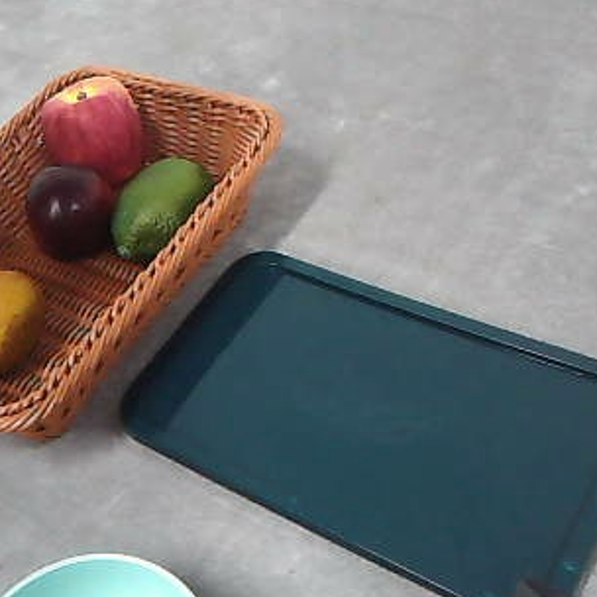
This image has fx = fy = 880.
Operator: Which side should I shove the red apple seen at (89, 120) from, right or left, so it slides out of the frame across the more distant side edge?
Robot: left
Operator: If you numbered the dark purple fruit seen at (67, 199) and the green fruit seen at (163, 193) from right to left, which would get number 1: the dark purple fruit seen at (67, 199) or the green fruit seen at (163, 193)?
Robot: the green fruit
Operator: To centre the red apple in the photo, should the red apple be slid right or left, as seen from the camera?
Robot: right
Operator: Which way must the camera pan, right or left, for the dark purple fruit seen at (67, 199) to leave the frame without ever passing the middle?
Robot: right
